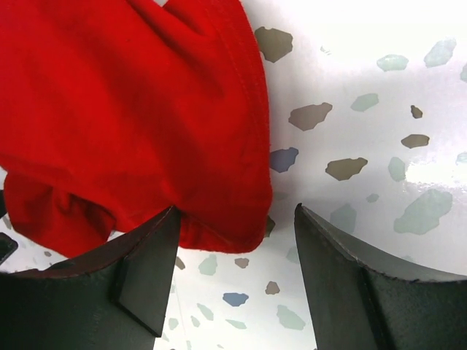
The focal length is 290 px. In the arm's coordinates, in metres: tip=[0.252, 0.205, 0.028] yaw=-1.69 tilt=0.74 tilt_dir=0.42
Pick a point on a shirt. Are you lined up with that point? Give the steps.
Shirt: pixel (132, 124)
Spot straight below the gripper: (239, 211)
Offset right in the picture ≈ -0.055 m
Offset up in the picture ≈ 0.045 m
Picture right, in the arm's axes = (cos(yaw), sin(yaw)) = (cos(-1.69), sin(-1.69)) = (-0.119, -0.993)
Picture up, in the arm's axes = (-sin(yaw), cos(yaw)) = (0.993, -0.119)
Move = offset right × picture right + offset up × picture up = -0.055 × (-0.119, -0.993) + 0.045 × (0.993, -0.119) = (0.051, 0.049) m
Target = tip + move = (0.252, 0.205) + (0.051, 0.049) = (0.303, 0.254) m
Length of the move = √(0.051² + 0.049²) = 0.071 m
Lined up (within 0.02 m)? 0.071 ≥ 0.02, so no
